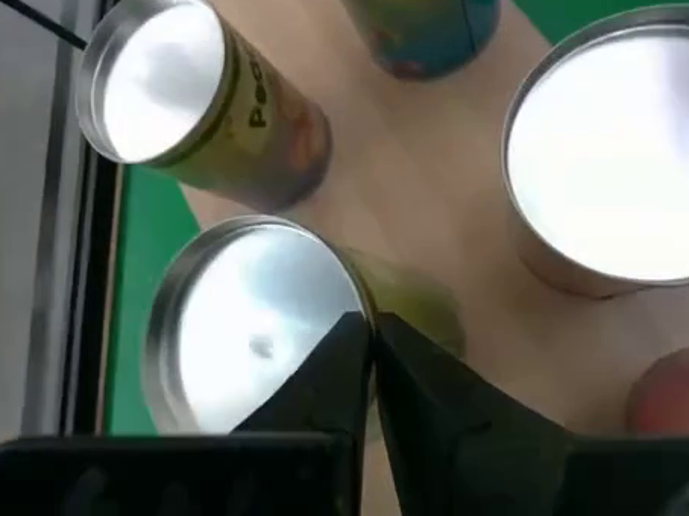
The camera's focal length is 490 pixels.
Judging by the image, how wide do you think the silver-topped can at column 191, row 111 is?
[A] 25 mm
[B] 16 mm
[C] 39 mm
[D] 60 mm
D
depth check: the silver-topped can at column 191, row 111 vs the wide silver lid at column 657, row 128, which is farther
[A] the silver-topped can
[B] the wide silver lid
A
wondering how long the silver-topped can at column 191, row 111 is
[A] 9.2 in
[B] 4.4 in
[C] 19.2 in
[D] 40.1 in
B
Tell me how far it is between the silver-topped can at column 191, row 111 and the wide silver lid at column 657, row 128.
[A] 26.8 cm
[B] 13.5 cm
B
